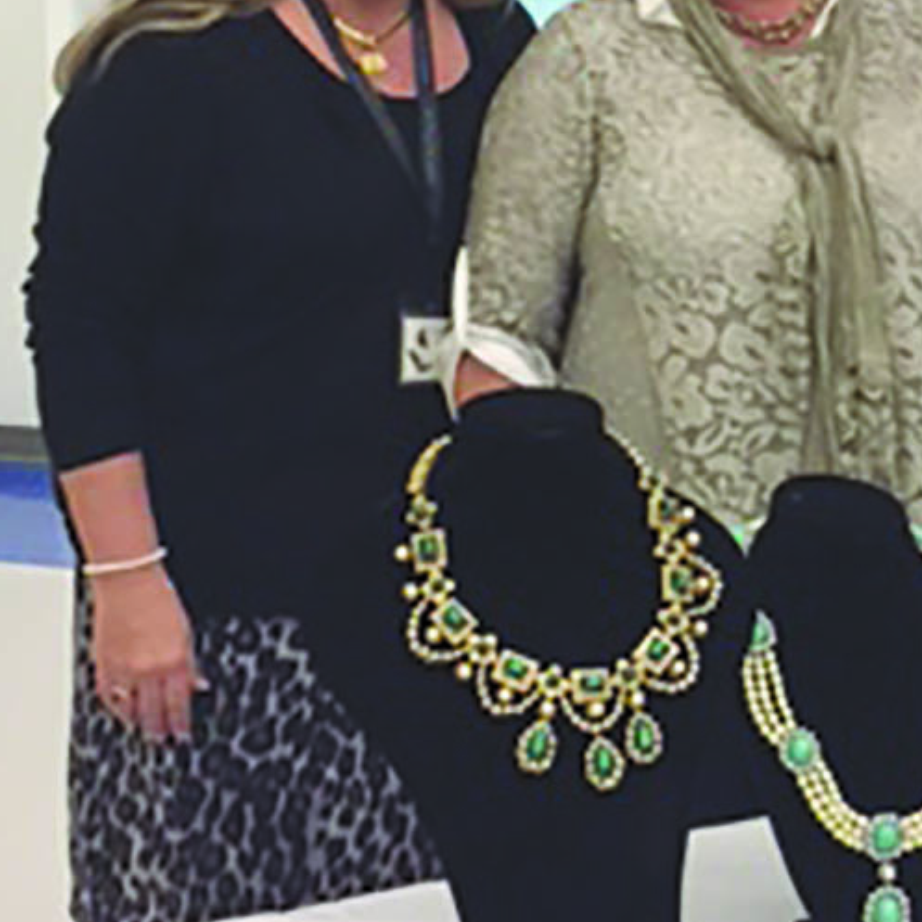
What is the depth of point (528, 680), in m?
1.358
